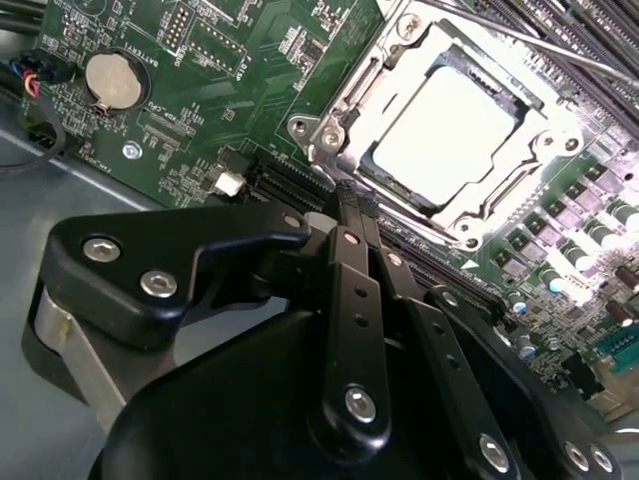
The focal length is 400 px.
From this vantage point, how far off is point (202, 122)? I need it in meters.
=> Approx. 0.156 metres
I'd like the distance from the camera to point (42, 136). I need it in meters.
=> Approx. 0.152 metres
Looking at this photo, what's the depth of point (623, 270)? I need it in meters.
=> Approx. 0.184 metres
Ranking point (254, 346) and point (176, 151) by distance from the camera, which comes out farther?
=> Point (176, 151)
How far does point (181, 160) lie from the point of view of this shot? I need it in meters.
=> Approx. 0.164 metres
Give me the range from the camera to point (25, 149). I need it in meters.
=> Approx. 0.153 metres
